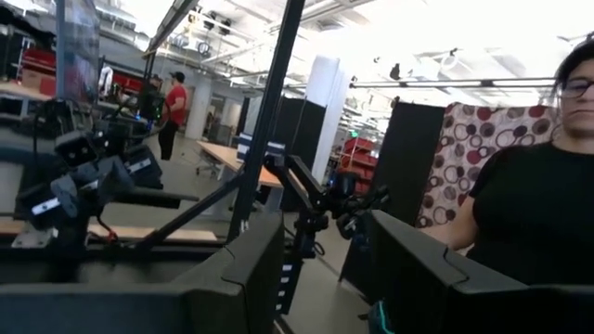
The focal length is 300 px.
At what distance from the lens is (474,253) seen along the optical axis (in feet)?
2.606

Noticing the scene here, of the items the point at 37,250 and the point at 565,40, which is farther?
the point at 565,40

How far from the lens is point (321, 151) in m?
4.744

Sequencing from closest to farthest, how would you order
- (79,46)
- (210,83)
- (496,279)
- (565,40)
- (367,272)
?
(496,279), (79,46), (367,272), (565,40), (210,83)

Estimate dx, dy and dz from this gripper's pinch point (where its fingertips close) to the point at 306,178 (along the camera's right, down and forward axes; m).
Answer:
(0.013, 0.009, 0.874)

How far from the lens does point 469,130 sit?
7.191 ft

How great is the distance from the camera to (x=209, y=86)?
5357mm

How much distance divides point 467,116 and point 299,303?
1.923m

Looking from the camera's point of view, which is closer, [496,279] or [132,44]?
[496,279]

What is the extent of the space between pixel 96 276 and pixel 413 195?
230.9 centimetres

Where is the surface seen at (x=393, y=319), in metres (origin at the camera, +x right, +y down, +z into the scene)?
(0.026, 0.042, 0.084)

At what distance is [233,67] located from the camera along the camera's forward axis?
544.0cm

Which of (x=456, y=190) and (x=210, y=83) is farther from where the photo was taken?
(x=210, y=83)

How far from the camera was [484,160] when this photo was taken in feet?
6.751

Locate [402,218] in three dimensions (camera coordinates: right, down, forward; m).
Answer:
(0.857, 0.405, 2.510)

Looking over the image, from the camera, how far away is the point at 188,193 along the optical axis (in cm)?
109.2

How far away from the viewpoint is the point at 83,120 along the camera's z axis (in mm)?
657

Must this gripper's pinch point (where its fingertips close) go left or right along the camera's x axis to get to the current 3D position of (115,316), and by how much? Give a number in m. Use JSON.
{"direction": "left", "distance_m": 0.032}

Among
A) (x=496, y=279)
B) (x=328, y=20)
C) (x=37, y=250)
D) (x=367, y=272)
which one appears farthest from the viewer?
(x=328, y=20)

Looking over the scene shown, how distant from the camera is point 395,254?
0.080 m

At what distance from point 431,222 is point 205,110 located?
432.4cm

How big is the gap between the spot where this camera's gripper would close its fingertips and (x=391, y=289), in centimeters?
3.3

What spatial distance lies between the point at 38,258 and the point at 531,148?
115.8 centimetres

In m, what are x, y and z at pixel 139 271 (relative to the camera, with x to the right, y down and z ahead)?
(-0.338, 0.214, 0.632)

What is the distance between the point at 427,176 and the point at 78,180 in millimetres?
2367

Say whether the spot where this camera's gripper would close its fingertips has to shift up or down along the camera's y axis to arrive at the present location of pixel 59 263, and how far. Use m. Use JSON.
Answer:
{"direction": "down", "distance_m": 0.162}

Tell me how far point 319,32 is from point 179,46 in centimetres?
242.7
